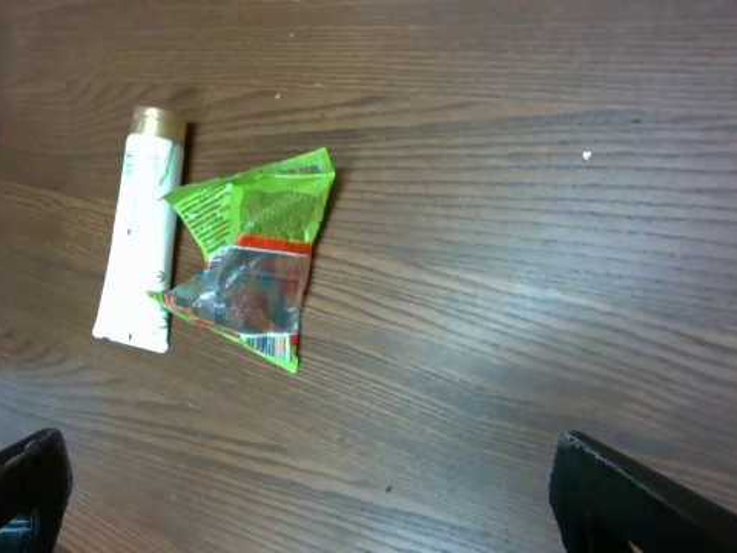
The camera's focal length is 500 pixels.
How far is the fingertip position from the bright green snack packet? 28.5 centimetres.
